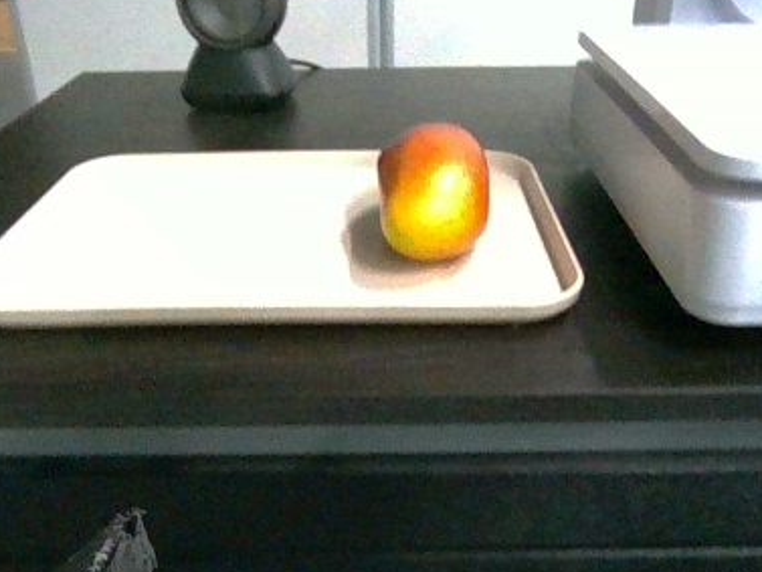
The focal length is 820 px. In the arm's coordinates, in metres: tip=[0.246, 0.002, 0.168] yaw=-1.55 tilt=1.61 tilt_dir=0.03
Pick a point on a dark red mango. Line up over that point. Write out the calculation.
Dark red mango: at (435, 191)
Going straight down, the gripper lands: below the picture
Error right in the picture ≈ 0.008 m
Error up in the picture ≈ 0.312 m
Picture right, in the arm's axes = (cos(yaw), sin(yaw)) = (cos(-1.55), sin(-1.55)) = (0.021, -1.000)
Picture up, in the arm's axes = (-sin(yaw), cos(yaw)) = (1.000, 0.021)
Move = error right × picture right + error up × picture up = 0.008 × (0.021, -1.000) + 0.312 × (1.000, 0.021) = (0.312, -0.001) m
Target = tip + move = (0.246, 0.002) + (0.312, -0.001) = (0.558, 0.001) m
Length of the move = √(0.312² + (-0.001)²) = 0.312 m
Lined up already (within 0.02 m)? 0.312 ≥ 0.02, so no
